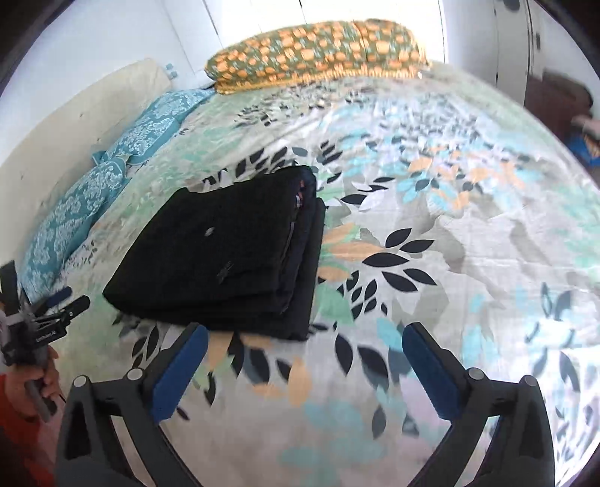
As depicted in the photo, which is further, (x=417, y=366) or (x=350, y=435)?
(x=350, y=435)

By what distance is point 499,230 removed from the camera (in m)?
0.210

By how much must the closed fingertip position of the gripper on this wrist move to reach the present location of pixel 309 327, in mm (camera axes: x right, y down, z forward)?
(5, 28, 76)

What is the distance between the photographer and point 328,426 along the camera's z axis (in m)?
0.148

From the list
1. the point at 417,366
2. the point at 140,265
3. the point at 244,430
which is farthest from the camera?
the point at 140,265

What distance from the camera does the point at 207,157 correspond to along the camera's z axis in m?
0.510

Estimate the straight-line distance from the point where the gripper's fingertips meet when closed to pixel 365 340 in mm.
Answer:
86

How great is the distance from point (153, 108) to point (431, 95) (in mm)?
1411

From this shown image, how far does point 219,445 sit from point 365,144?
18.43 inches

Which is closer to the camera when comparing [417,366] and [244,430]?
[417,366]

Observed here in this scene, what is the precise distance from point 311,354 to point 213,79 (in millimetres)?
1134

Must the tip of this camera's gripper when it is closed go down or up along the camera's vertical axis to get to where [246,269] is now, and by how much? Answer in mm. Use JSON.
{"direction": "up", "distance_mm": 26}

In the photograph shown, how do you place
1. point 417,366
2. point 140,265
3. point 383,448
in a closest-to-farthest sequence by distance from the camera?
point 417,366
point 383,448
point 140,265

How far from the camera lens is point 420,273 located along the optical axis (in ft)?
0.690

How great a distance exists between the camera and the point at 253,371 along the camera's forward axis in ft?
0.623

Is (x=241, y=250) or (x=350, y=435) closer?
(x=350, y=435)

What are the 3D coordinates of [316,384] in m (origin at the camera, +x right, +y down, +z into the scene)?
(0.011, 0.106, 0.173)

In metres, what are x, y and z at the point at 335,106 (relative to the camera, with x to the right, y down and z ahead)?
(0.084, -0.395, 0.503)

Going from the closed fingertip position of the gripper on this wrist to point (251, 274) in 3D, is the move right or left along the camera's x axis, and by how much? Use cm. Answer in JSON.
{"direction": "left", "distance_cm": 4.5}

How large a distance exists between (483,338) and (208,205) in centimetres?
35.3

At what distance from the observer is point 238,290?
0.620 feet

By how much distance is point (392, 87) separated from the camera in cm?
53.8

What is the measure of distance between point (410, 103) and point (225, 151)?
48.1cm

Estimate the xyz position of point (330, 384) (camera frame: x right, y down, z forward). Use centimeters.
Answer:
(2.3, 10.5, 17.0)

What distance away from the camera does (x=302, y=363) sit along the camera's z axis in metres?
0.187

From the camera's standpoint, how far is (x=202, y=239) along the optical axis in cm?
24.8

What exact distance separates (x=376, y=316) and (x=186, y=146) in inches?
29.25
